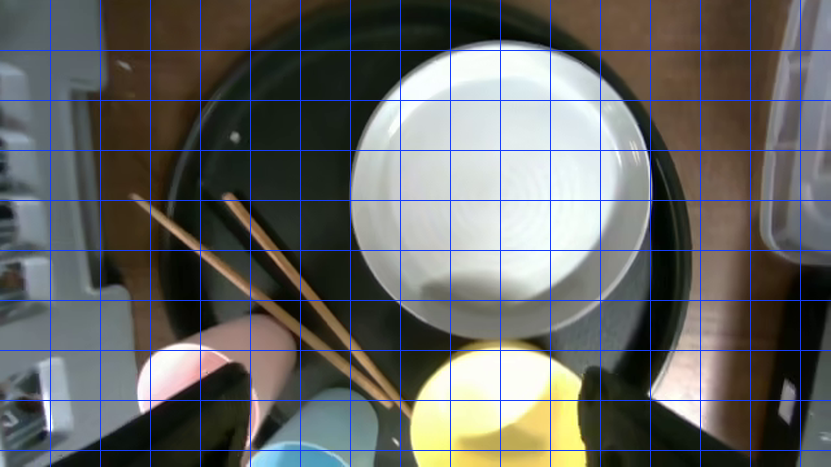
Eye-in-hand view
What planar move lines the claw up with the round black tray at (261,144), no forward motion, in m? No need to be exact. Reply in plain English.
To point right at the round black tray at (261,144), I need to shift 0.11 m left and 0.00 m up.
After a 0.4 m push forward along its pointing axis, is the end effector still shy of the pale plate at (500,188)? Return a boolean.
False
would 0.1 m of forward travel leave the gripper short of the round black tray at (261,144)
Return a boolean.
True
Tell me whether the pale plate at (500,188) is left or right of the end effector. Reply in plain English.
From the hand's current position, the pale plate at (500,188) is to the right.
